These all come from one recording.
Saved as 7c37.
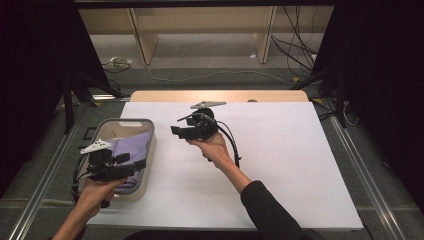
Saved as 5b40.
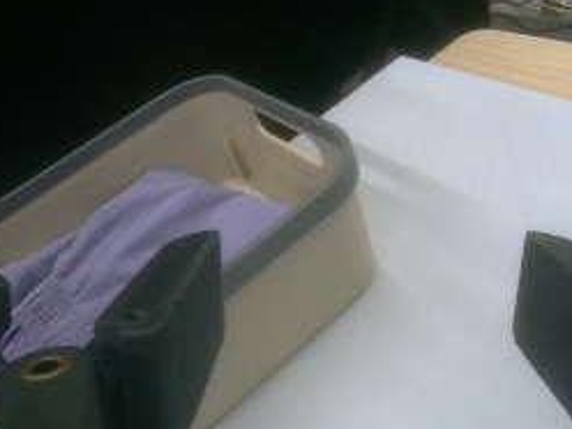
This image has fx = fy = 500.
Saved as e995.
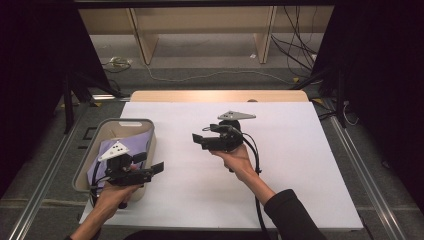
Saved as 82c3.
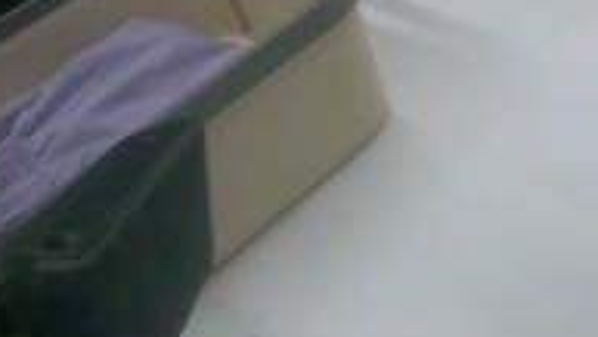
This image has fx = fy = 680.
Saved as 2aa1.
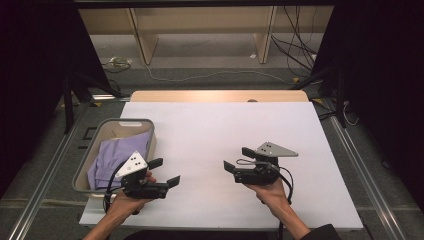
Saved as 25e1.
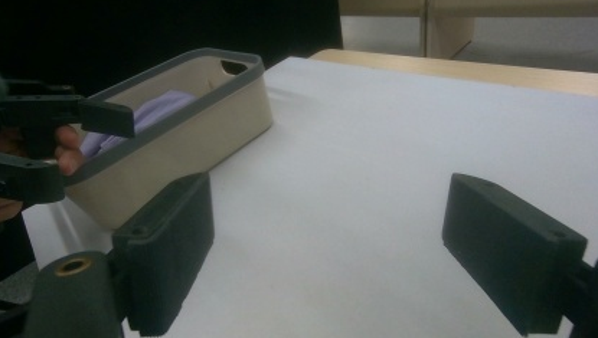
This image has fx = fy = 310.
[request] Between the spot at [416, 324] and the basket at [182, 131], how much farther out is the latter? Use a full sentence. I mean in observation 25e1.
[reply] From the camera, the basket at [182, 131] is more distant than the spot at [416, 324] by 13.8 centimetres.
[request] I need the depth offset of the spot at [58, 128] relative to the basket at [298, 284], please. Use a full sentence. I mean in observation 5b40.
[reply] The camera's distance to the spot at [58, 128] is greater than its distance to the basket at [298, 284] by 62.0 centimetres.
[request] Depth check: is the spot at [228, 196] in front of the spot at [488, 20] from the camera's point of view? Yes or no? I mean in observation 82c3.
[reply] yes
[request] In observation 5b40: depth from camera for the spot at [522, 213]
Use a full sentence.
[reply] Along the camera's viewing axis, the spot at [522, 213] is 29.0 centimetres out.
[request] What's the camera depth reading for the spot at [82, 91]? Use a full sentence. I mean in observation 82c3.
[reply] Measured from the camera, the spot at [82, 91] is 41.0 centimetres away.
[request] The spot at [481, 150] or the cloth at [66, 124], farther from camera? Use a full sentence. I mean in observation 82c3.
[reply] Measured from the camera, the farther of the spot at [481, 150] and the cloth at [66, 124] is the cloth at [66, 124].
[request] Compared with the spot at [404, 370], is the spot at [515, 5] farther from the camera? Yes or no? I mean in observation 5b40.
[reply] yes
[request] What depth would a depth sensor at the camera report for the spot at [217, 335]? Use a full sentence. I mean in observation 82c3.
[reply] The camera is separated from the spot at [217, 335] by 30.2 centimetres.
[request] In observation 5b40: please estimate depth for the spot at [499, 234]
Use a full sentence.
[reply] Seen from the camera, the spot at [499, 234] lies at a depth of 28.6 centimetres.
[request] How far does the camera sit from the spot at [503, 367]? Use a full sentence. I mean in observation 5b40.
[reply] The spot at [503, 367] sits 23.1 centimetres from the camera.
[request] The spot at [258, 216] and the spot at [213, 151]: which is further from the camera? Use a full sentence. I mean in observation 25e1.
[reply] In terms of distance to the camera, between the spot at [258, 216] and the spot at [213, 151] the larger belongs to the spot at [213, 151].
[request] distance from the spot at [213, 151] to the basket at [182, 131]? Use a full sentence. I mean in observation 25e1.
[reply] From the spot at [213, 151] to the basket at [182, 131] it is 5.1 centimetres.
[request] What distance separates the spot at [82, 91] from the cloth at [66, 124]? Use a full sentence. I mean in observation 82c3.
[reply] The straight-line distance between the spot at [82, 91] and the cloth at [66, 124] is 2.6 centimetres.
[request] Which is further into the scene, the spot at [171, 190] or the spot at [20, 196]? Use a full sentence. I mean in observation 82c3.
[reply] Depth comparison of the spot at [171, 190] and the spot at [20, 196]: the farther is the spot at [20, 196].
